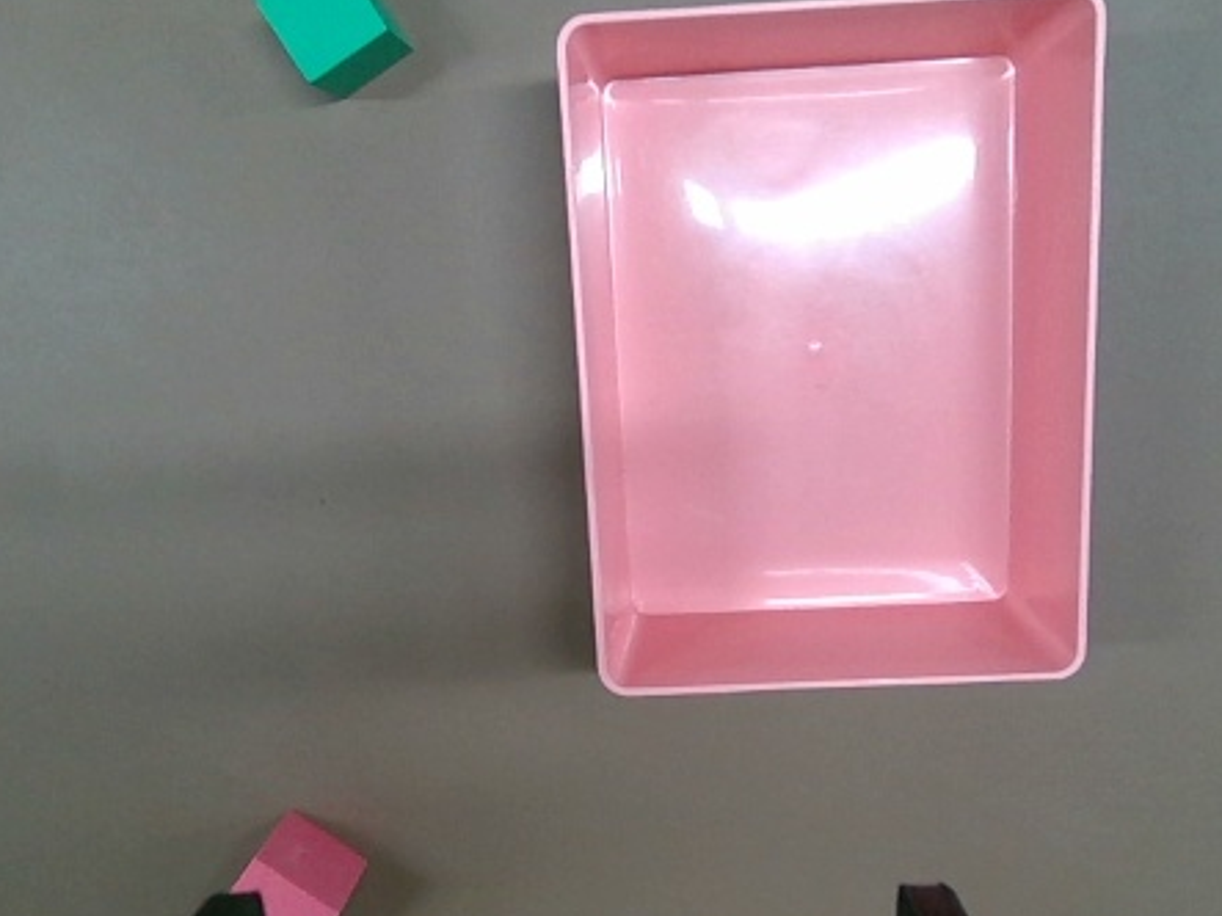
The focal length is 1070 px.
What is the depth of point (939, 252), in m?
0.579
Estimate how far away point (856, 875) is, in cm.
66.7
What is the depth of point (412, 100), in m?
0.574
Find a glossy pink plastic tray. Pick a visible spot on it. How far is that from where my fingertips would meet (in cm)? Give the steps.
Where the fingertips would meet: at (583, 903), depth ≈ 16.4 cm
Glossy pink plastic tray: at (834, 194), depth ≈ 57.5 cm
Forward = object depth − fingertip depth = 57.5 − 16.4 = 41.1 cm
Right of the fingertips ≈ 10.8 cm
Down from the fingertips ≈ -23.2 cm
Total distance = √(forward² + right² + down²) = √(41.1² + 10.8² + (-23.2)²) = 48.4 cm
